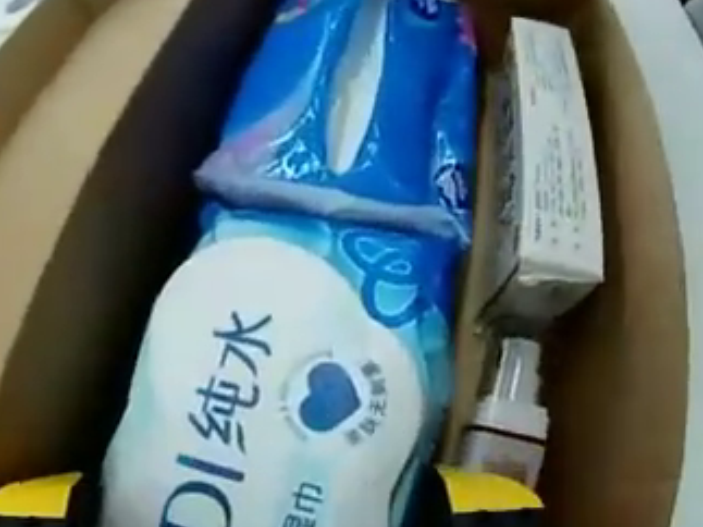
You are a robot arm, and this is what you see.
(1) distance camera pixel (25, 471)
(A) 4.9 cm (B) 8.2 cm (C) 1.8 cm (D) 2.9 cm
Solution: B
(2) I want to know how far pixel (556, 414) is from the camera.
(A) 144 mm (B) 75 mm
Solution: A
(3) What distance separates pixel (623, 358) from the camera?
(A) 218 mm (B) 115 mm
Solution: B
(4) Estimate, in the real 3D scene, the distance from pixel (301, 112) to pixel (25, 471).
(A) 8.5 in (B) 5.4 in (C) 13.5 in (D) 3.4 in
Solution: B
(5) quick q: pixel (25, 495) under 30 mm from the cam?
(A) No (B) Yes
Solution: A
